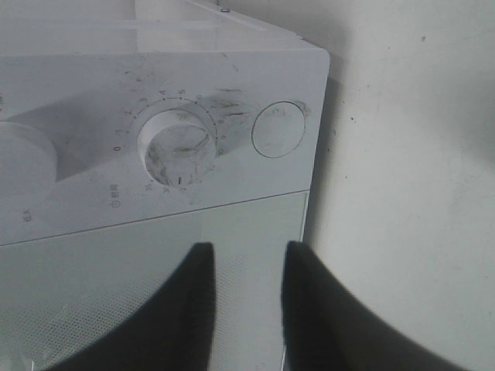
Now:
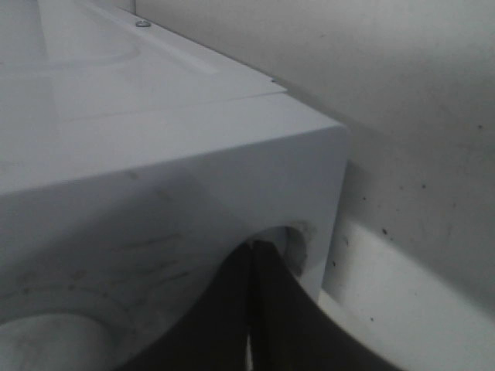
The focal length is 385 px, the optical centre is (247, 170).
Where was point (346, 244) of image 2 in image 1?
[335, 134]
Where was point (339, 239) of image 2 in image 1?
[331, 133]
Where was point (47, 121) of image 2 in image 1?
[187, 39]
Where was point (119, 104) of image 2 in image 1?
[216, 37]
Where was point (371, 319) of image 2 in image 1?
[346, 177]
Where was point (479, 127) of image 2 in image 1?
[389, 48]
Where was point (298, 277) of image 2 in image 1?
[300, 139]
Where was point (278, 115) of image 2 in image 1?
[293, 45]
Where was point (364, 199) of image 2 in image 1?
[344, 102]
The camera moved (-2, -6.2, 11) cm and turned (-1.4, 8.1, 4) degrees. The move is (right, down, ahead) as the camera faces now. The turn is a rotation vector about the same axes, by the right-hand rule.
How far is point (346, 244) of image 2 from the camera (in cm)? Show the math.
Match in image 1: (335, 134)
Lens distortion: small
Without the rotation = (335, 134) rotated by (1.4, -8.1, -4) degrees = (276, 121)
Parallax in y = 121 - 244 = -123 px
Pixels from centre = 121 - 170 = -49 px
Depth = (focal length * move down - pixels from centre * move ahead) / parallax = (385 * (-6.2) - (-49) * 11) / (-123) = (-2387 - (-539)) / (-123) = -1848 / (-123) = 15.0 cm
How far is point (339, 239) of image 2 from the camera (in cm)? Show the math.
Match in image 1: (331, 133)
Lens distortion: small
Without the rotation = (331, 133) rotated by (1.4, -8.1, -4) degrees = (272, 121)
Parallax in y = 121 - 239 = -118 px
Pixels from centre = 121 - 170 = -49 px
Depth = (focal length * move down - pixels from centre * move ahead) / parallax = (385 * (-6.2) - (-49) * 11) / (-118) = (-2387 - (-539)) / (-118) = -1848 / (-118) = 15.7 cm
